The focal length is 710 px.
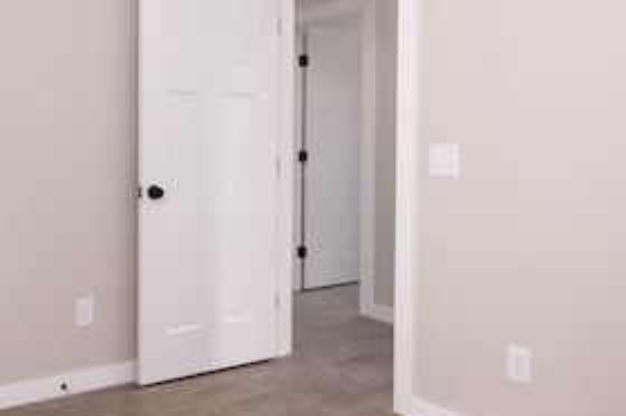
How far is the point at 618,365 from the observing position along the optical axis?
8.51 feet

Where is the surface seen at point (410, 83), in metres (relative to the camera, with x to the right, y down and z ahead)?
(0.39, -0.53, 3.13)

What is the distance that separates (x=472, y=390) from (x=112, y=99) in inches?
79.3

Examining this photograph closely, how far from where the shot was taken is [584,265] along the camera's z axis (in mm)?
2660

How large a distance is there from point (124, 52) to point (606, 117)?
2.04 metres

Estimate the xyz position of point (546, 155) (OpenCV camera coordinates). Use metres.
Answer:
(0.81, -0.19, 2.73)

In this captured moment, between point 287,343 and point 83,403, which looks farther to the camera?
point 287,343

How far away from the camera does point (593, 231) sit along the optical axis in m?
2.63

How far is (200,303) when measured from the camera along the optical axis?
139 inches

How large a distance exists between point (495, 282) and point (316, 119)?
328 centimetres

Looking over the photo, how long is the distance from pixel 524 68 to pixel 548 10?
215 mm

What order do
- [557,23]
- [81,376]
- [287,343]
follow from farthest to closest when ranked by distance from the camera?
[287,343]
[81,376]
[557,23]

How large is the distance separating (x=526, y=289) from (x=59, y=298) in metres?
1.97

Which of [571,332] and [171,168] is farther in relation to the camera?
[171,168]

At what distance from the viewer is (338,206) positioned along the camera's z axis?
20.3ft

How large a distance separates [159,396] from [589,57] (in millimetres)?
2233

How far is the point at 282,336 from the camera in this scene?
396cm

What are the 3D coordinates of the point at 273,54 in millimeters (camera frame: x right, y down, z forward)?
(-220, -809, 3736)

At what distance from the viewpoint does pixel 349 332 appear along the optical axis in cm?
463

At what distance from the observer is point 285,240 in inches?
153

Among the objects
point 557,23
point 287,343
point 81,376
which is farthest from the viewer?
point 287,343

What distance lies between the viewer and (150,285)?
331cm
